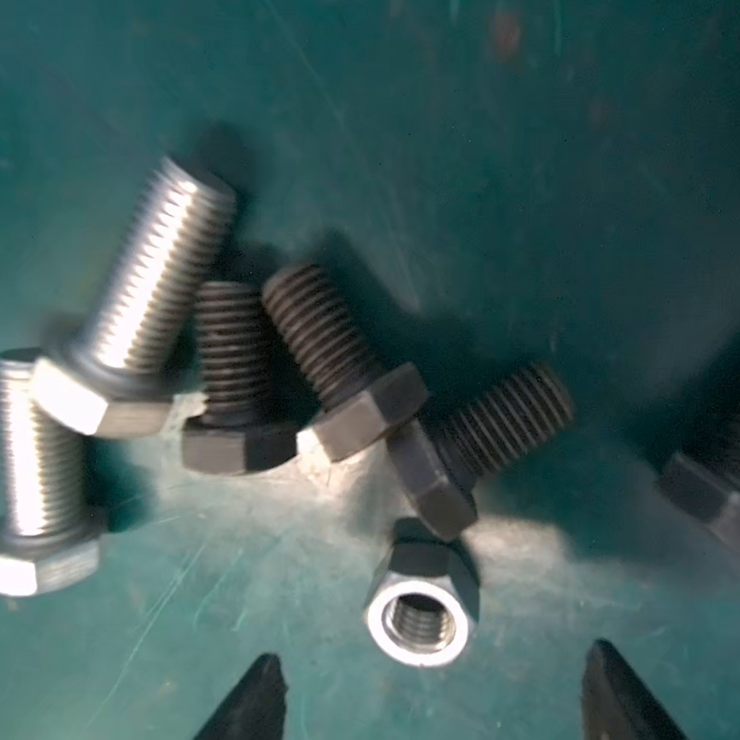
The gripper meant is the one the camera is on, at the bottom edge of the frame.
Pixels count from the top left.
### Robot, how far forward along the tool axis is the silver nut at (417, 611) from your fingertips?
2.1 cm.

